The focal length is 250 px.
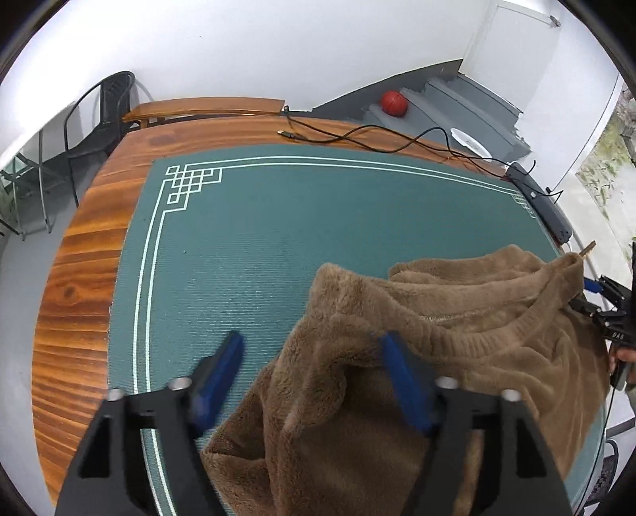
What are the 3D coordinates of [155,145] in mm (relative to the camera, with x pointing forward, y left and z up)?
(285, 245, 195)

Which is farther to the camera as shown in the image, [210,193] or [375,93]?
[375,93]

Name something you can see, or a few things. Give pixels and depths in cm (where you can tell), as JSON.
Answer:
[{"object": "black chair", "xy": [103, 115]}, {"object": "green mat", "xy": [318, 222], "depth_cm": 23.9}, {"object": "grey power strip", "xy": [545, 202]}, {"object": "red ball", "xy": [393, 102], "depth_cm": 143.9}, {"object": "black cable", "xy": [382, 151]}, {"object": "brown fleece garment", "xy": [496, 357], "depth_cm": 14.5}]

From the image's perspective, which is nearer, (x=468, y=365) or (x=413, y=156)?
(x=468, y=365)

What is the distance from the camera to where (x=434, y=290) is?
0.164 metres

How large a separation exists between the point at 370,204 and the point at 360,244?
2.60 inches

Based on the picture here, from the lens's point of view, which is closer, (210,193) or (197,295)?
(197,295)

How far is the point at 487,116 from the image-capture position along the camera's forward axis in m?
1.040

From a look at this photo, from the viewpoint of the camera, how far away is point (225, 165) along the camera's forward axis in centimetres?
26.9

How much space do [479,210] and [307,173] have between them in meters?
0.280

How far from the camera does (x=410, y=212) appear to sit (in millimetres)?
275

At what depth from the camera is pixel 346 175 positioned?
29.1cm

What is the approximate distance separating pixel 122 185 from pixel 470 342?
40.7 cm

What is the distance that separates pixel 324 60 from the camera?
1180mm

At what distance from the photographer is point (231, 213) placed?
228mm

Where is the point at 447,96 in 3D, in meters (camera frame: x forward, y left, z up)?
(1.284, -1.023, 1.319)

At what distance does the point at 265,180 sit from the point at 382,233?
14.3cm

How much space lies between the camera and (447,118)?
51.48 inches
